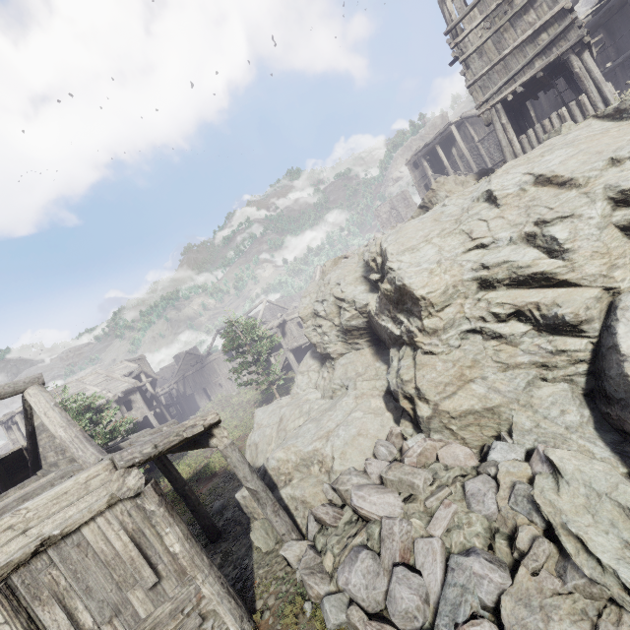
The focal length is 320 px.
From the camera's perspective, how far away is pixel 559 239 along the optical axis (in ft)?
21.9

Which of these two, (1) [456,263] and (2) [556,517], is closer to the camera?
(2) [556,517]

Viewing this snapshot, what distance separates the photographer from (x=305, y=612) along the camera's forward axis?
21.2ft

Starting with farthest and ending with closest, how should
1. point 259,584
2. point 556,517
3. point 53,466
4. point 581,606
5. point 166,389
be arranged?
point 166,389, point 53,466, point 259,584, point 556,517, point 581,606

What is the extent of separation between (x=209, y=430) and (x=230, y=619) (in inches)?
152

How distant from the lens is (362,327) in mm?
13008

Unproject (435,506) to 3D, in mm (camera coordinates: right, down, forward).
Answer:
(2364, 3754, 6176)

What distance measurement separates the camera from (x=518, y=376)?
713cm

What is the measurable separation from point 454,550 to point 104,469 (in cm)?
667

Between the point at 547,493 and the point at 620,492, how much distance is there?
93 centimetres

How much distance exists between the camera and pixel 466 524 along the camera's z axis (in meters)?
5.70

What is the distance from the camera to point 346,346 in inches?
563

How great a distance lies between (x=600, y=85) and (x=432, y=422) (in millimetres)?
13447

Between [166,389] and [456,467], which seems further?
[166,389]

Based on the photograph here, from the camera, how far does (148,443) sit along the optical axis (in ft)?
22.4

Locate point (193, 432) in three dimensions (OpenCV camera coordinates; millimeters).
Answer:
(-2830, 2738, 7332)

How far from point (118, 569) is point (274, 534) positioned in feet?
15.6

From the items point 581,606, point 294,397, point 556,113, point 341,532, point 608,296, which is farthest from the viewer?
point 294,397

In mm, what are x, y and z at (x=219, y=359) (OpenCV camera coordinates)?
(-12635, 5896, 41469)

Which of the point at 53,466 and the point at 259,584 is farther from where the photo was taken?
the point at 53,466

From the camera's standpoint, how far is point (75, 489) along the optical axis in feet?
19.1

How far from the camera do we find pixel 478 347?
777cm

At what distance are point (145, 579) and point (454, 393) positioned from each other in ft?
24.5
